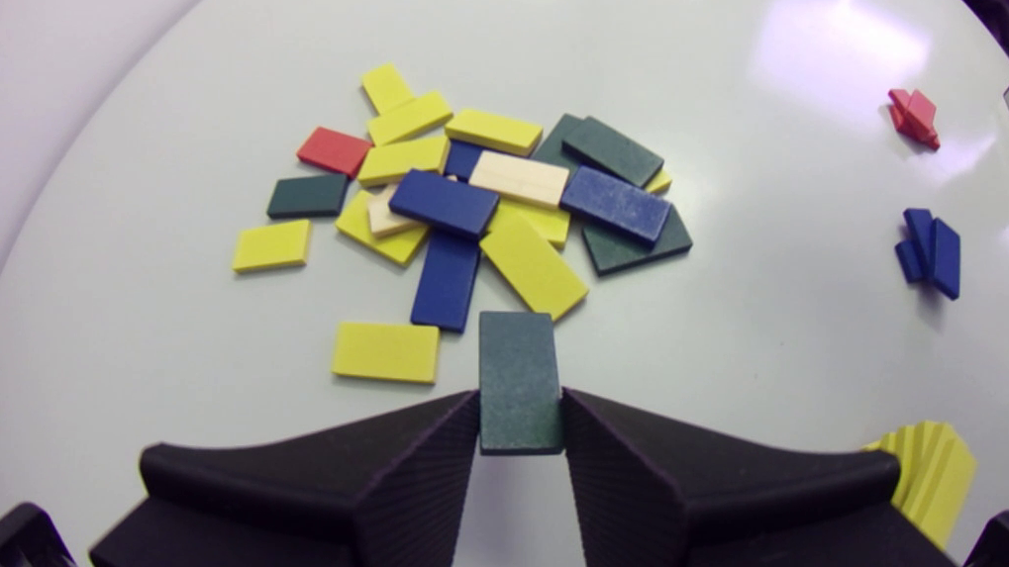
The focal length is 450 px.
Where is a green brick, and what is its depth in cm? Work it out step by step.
Pixel: (520, 382)
Edge pixels: (480, 383), (559, 382)
Size in the image = √((559 - 480)² + (383 - 382)²) = 79 px
Physical size ≈ 2.3 cm
Distance = focal length × physical size / size in the image = 450 × 2.3 / 79 = 13.1 cm
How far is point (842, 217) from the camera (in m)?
0.180
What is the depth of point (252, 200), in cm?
20.7
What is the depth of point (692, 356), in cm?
16.0
